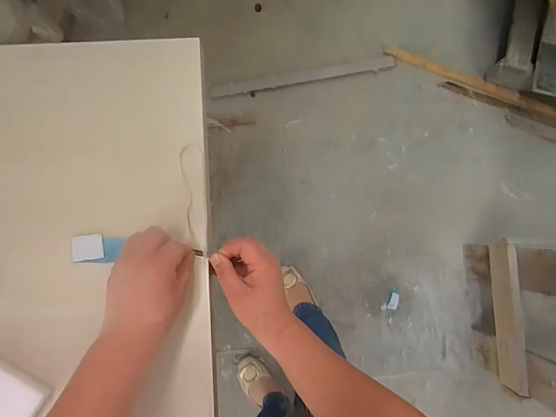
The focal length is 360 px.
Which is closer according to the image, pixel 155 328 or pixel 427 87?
pixel 155 328

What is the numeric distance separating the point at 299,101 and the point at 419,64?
0.424 m

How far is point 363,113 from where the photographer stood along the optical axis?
1.213 m

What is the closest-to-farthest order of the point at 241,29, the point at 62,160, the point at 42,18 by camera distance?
1. the point at 62,160
2. the point at 42,18
3. the point at 241,29

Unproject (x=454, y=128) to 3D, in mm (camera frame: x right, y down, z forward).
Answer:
(604, -274, 1212)

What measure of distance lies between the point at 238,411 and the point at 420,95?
1186 mm

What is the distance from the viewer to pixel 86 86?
45.7 centimetres

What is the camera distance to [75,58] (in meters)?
0.457

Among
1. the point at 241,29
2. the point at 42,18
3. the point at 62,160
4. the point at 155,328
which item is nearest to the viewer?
the point at 155,328

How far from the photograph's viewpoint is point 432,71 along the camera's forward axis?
1.222m

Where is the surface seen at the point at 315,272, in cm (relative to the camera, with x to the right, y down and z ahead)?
(12.7, 21.6, 119.9)

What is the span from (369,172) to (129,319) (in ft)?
3.293

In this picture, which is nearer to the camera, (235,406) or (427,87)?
(235,406)

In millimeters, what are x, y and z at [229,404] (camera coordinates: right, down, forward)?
(-151, 610, 1108)

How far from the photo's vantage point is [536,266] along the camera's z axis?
34.75 inches

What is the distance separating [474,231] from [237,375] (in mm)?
905

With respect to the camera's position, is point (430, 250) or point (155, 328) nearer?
point (155, 328)

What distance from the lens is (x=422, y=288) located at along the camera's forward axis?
3.925 ft

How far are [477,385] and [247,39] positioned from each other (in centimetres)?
141.7

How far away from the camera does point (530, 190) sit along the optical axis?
4.098ft

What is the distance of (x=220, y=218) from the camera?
47.11 inches

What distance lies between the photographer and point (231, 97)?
3.971 ft

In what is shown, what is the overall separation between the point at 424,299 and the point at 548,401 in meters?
0.400
